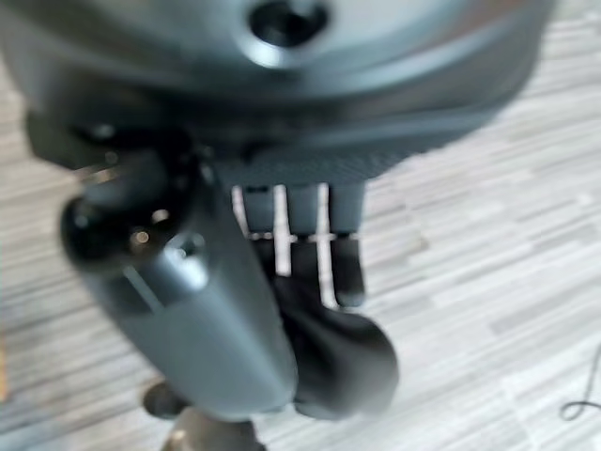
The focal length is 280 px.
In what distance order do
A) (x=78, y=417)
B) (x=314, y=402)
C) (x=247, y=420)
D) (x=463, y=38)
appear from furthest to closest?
(x=78, y=417), (x=247, y=420), (x=314, y=402), (x=463, y=38)

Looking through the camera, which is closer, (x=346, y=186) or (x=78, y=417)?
(x=346, y=186)

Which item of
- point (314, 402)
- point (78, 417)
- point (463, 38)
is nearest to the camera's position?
point (463, 38)

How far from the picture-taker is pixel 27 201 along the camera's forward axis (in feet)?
2.072

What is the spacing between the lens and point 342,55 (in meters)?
0.044

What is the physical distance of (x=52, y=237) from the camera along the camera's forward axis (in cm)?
60.6

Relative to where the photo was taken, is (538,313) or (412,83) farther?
(538,313)

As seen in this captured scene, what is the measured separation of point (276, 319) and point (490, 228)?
79.9 centimetres

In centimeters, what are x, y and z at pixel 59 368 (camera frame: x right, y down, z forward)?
(-45.2, 25.3, 53.4)

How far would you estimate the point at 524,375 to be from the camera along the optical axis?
0.645 meters

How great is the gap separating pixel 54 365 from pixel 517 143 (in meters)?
1.204

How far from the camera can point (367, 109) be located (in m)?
0.051

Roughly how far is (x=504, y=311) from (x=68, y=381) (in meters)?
0.935

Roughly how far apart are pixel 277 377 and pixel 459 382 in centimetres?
72.1

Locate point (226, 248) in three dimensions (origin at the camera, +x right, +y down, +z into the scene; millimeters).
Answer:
(-16, 3, 61)

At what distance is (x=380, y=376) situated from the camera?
0.117m

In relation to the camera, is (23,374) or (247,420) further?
(23,374)

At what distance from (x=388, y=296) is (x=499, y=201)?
0.393 metres

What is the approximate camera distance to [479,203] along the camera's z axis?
725mm

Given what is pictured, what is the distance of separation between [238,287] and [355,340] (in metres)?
0.068

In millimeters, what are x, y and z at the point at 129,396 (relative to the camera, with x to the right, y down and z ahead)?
(-317, 301, 531)

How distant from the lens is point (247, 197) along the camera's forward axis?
159mm

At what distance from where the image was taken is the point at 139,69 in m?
0.042
